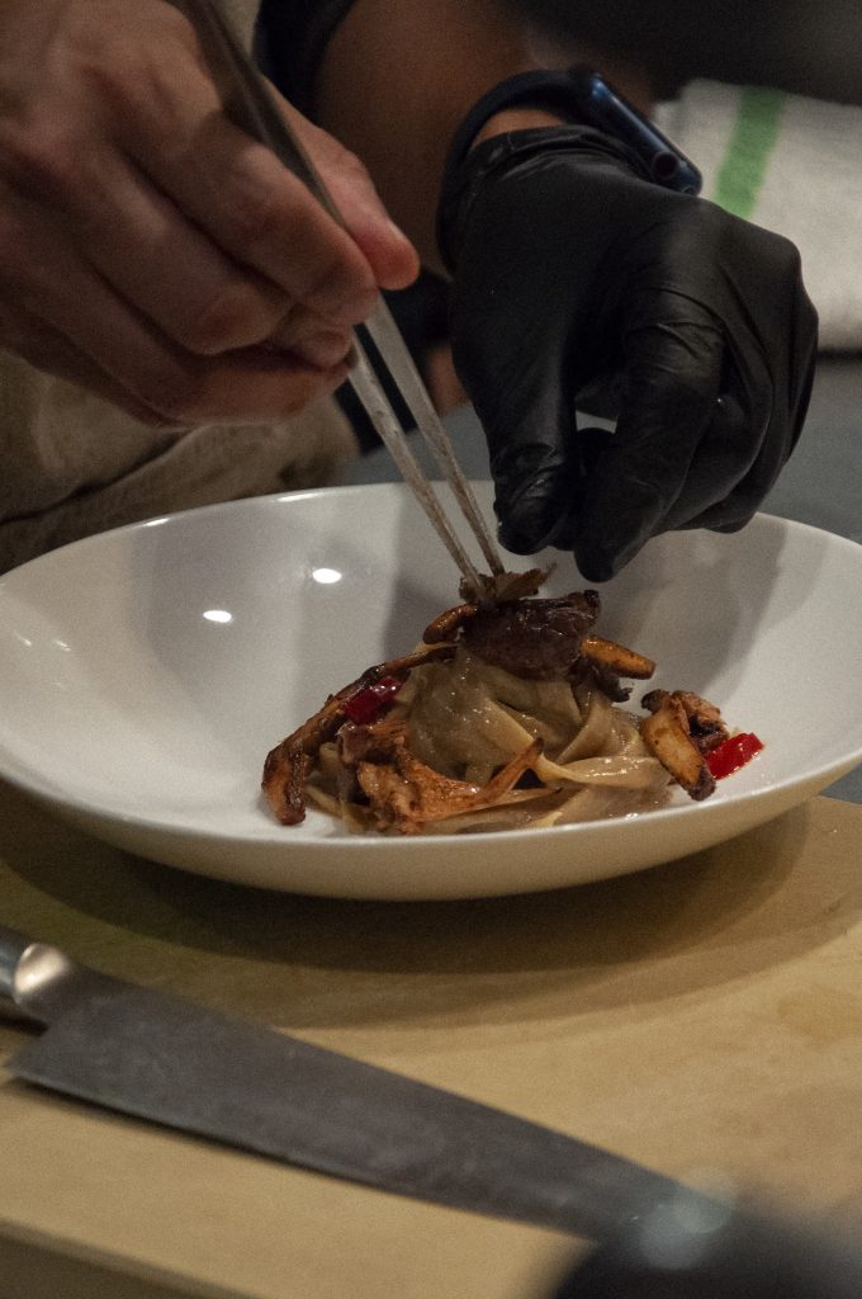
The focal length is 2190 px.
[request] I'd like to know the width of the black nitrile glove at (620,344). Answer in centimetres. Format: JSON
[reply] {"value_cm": 10.2}
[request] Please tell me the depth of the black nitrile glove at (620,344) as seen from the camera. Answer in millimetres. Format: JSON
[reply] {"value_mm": 649}
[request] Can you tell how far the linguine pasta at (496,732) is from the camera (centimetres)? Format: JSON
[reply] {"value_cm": 59.6}
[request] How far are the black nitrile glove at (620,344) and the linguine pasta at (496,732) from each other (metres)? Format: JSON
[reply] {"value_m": 0.130}
